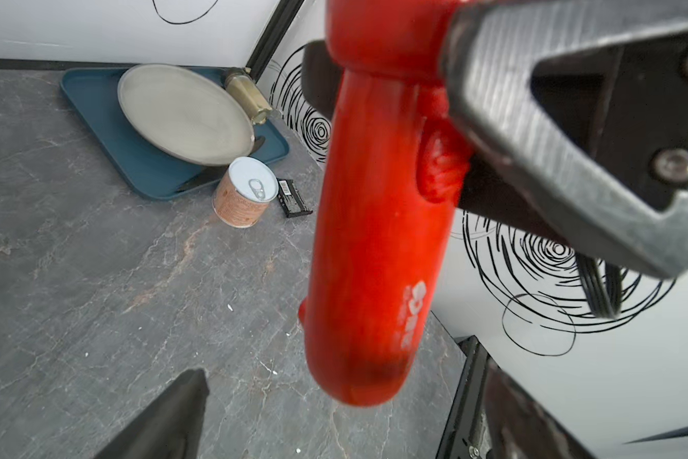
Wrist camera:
Would moving the gripper 83cm in its pointing direction leave it still before the white-lidded tan can @ column 247, row 185? Answer: No.
Which way must you shift to be aligned with the white-lidded tan can @ column 247, row 185: left or right? Answer in a sentence. Answer: To bring the tool in line with the white-lidded tan can @ column 247, row 185, nudge it left.
